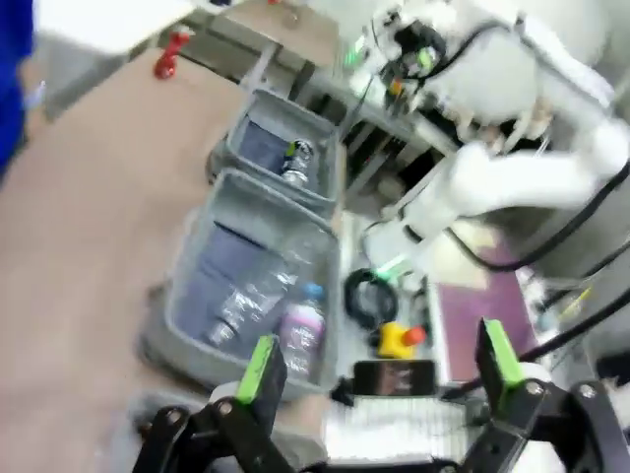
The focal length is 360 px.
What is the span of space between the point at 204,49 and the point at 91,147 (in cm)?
271.4

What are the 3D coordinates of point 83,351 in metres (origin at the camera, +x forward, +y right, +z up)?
(0.334, -0.265, -0.125)

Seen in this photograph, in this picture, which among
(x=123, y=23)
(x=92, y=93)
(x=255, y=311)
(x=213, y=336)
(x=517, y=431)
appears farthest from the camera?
(x=123, y=23)

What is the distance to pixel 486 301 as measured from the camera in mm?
965

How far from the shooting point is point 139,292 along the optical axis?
0.420 m

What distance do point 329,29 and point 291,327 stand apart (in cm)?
226.7

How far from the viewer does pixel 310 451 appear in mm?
360

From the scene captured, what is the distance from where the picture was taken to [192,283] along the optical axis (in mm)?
468

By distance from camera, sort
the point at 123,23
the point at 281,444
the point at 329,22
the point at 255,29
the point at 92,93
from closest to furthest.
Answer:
1. the point at 281,444
2. the point at 92,93
3. the point at 123,23
4. the point at 255,29
5. the point at 329,22

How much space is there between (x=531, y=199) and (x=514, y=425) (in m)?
0.726

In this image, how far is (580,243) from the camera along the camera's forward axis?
2.363 metres

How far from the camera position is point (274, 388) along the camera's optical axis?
0.399 feet

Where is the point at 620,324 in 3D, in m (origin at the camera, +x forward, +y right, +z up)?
(0.751, 0.895, -0.243)

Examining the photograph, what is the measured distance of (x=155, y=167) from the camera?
1.814ft

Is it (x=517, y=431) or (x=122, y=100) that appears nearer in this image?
(x=517, y=431)

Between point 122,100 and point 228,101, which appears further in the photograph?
point 228,101

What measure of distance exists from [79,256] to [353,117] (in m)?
1.612

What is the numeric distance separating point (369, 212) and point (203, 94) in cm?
177.7

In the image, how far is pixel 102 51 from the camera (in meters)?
0.672

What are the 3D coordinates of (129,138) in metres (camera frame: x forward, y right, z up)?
(0.555, -0.329, 0.183)

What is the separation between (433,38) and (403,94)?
1543mm

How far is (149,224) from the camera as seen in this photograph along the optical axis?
1.596ft

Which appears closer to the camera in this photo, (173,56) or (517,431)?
(517,431)
